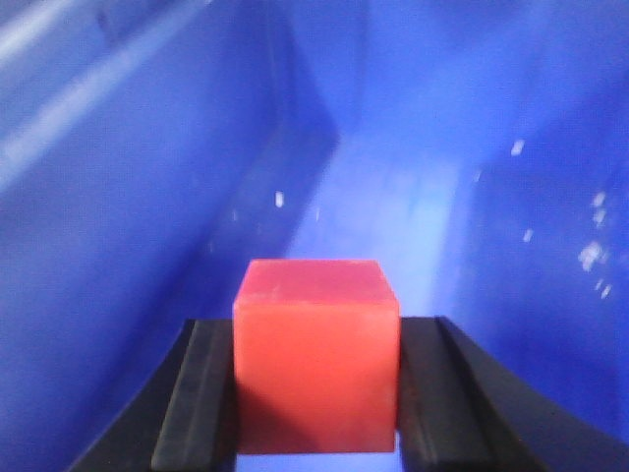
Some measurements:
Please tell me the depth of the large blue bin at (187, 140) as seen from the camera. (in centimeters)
Approximately 33.7 cm
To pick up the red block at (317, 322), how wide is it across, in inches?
Approximately 1.3 in
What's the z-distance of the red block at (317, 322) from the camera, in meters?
Approximately 0.095 m
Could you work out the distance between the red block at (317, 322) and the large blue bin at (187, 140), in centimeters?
Approximately 26.9 cm
